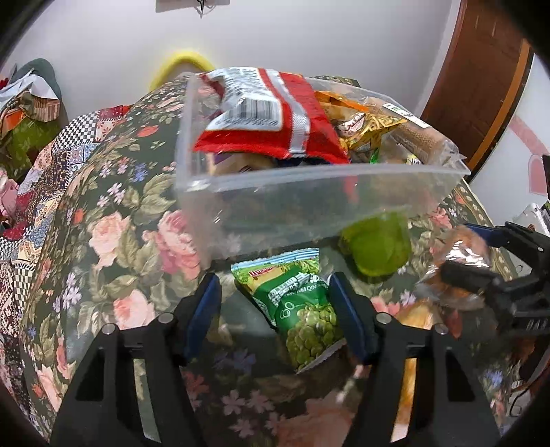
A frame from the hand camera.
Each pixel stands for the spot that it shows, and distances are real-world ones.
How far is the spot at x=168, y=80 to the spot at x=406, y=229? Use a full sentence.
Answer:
The estimated distance from the spot at x=406, y=229 to the spot at x=168, y=80 is 54.2 inches.
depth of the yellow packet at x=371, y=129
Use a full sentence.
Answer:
The distance between the lens and the yellow packet at x=371, y=129 is 5.9 inches.
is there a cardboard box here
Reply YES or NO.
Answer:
NO
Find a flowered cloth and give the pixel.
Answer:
x=103, y=241
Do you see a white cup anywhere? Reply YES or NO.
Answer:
NO
